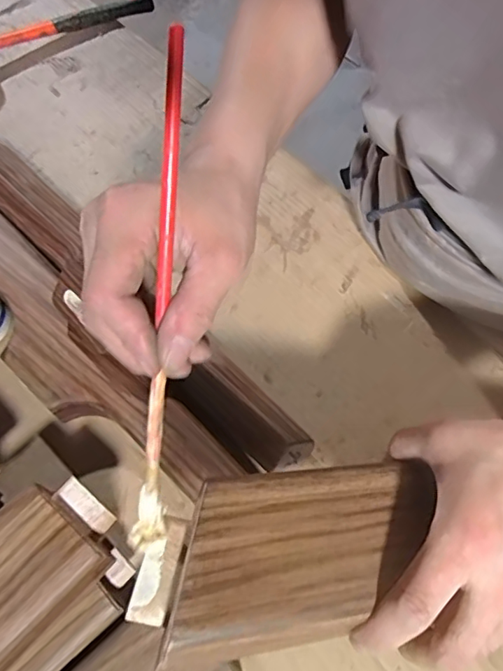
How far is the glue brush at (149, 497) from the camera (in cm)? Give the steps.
Opposite edges: (182, 25), (142, 551)
Physical span across the view: about 24.8 cm
Span in pixels = sqrt((182 - 142)^2 + (551 - 25)^2) = 528 px
Focal length: about 520 px
Depth = focal length * physical span / span in pixels = 520 * 24.8 / 528 = 24.4 cm
